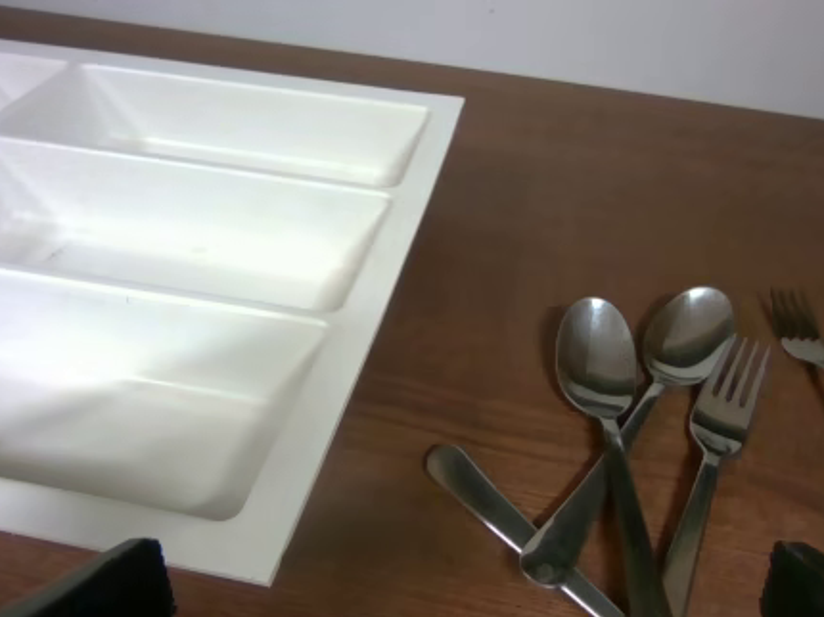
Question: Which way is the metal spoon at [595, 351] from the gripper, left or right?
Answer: Pretty sure it's right.

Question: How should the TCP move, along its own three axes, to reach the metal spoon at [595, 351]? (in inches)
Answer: Shift 2.6 inches right, 2.4 inches down and 8.1 inches forward.

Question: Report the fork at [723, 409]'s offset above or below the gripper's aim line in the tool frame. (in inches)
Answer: The TCP, moving up or down in the end effector's frame to center on the fork at [723, 409], needs to go 3.3 inches down.

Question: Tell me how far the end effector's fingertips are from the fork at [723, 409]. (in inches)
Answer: It's 9.6 inches.

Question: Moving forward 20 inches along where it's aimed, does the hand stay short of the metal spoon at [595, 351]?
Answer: no

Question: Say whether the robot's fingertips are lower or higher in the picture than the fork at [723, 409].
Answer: The robot's fingertips are lower in the picture.

